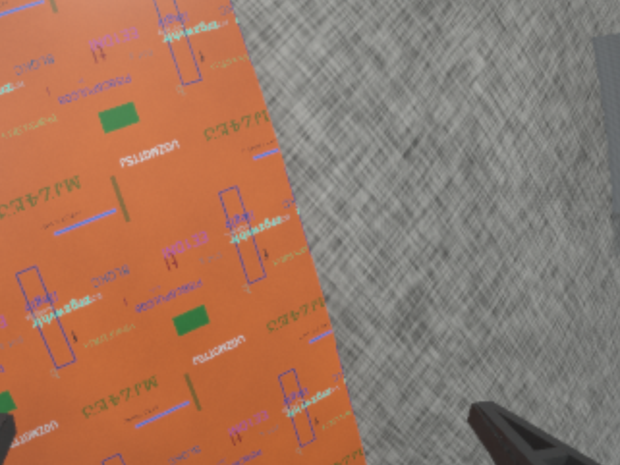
What depth would a depth sensor at the camera report for the book at <66, 296>? Answer in a sentence.
That's 5.5 inches.
the depth at point <151, 4>? Answer in a sentence.
I'd say 5.7 inches.
Point <138, 437> or point <429, 66>, which one's closer? Answer in a sentence.
Point <138, 437> is nearer the lens.
Okay, how far behind point <261, 122> does point <611, 344> sit? Answer in a sentence.
Depth difference is 5.2 inches.
What's the camera depth reading for point <315, 72>? Answer in a sentence.
The camera is 7.2 inches from point <315, 72>.
If you measured straight from the book at <66, 296> to point <611, 344> with a ruler, what would you get? Tell me briefly.
~11.5 inches
